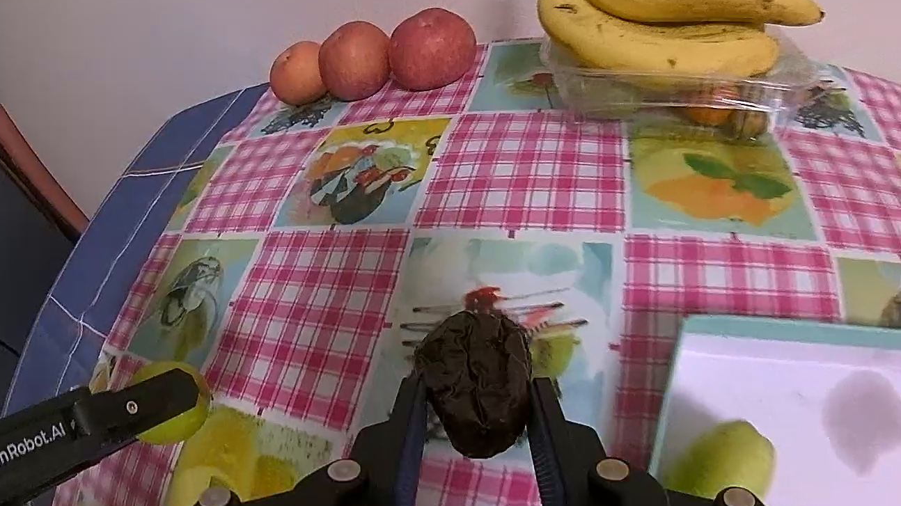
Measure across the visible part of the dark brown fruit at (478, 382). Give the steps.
Real size ≈ 3.1 cm
Edge pixels: (430, 402), (530, 361)
Size in the image = √((530 − 430)² + (402 − 361)²) = 108 px
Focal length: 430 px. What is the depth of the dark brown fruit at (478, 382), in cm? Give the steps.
Distance = focal length × real size ÷ size in the image = 430 × 3.1 ÷ 108 = 12.3 cm
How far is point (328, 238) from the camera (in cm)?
26.9
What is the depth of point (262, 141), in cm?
37.3
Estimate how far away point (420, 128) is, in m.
0.312
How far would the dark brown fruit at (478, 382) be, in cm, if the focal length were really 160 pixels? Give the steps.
Distance = focal length × real size ÷ size in the image = 160 × 3.1 ÷ 108 = 4.6 cm
